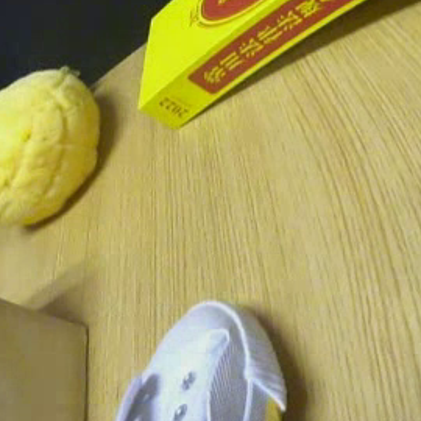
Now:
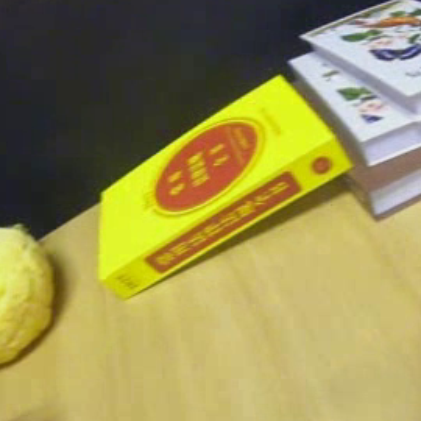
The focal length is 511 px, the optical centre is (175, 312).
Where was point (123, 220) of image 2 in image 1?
[168, 41]
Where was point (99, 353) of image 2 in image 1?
[146, 200]
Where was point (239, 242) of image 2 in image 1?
[309, 50]
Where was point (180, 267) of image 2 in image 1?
[236, 84]
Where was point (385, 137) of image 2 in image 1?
out of view
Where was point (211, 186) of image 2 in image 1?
out of view
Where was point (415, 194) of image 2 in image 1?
out of view
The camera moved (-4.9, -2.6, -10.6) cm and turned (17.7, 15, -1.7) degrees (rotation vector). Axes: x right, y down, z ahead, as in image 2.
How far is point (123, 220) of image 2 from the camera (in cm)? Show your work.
Same point in image 1: (168, 41)
Lens distortion: too large to triangulate
Estimated depth ~ 52.6 cm
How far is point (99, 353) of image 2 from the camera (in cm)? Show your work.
Same point in image 1: (146, 200)
Lens distortion: too large to triangulate
Estimated depth ~ 48.2 cm
